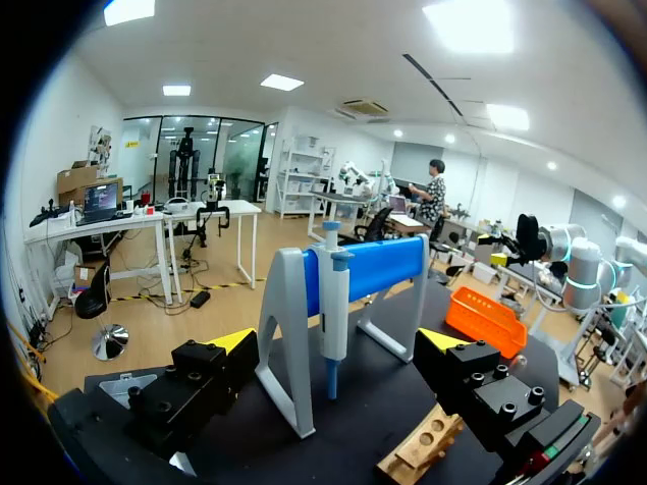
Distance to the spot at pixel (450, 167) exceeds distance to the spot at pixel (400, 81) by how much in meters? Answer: About 2.43 meters.
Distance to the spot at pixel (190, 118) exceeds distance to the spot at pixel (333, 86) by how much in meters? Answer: About 1.05 meters.
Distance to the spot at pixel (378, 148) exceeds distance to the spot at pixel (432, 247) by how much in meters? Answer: About 3.17 meters.
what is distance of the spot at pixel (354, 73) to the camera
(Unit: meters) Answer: 2.30 meters from the camera.
